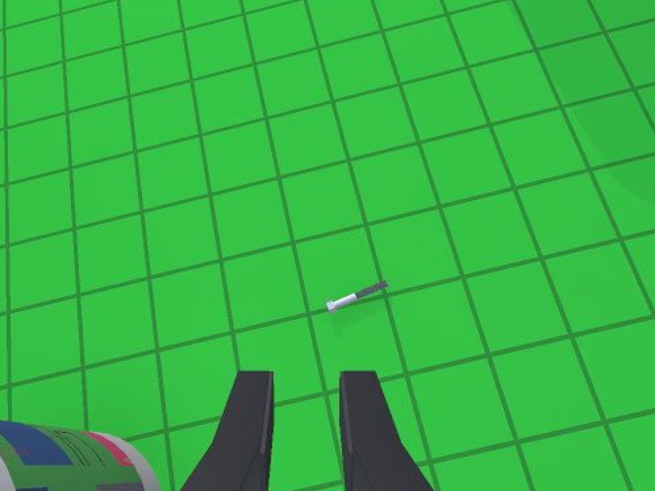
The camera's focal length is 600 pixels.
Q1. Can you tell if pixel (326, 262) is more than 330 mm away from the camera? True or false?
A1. false

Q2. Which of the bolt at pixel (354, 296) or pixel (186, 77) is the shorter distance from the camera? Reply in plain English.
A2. Of the two, the bolt at pixel (354, 296) and pixel (186, 77), the one nearest the camera is the bolt at pixel (354, 296).

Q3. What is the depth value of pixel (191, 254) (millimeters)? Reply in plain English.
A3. The camera is separated from pixel (191, 254) by 242 mm.

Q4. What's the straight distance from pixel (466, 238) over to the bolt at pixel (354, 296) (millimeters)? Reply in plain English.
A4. The bolt at pixel (354, 296) lies at a distance from pixel (466, 238) of about 49 mm.

